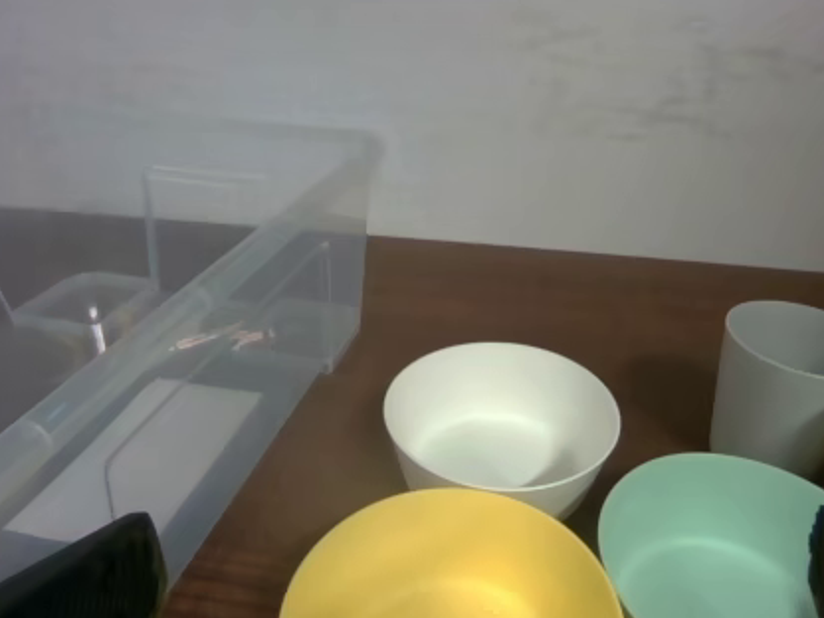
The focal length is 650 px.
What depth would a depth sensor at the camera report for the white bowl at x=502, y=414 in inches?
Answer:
15.0in
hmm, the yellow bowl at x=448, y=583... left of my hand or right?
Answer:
Left
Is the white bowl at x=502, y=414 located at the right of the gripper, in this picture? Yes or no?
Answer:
Yes
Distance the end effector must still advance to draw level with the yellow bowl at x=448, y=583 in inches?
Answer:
5.2in
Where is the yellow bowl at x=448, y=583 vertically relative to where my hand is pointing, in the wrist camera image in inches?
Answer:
Down by 6.0in
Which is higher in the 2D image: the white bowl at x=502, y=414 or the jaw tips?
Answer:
The white bowl at x=502, y=414
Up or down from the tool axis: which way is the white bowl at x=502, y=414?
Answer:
Down
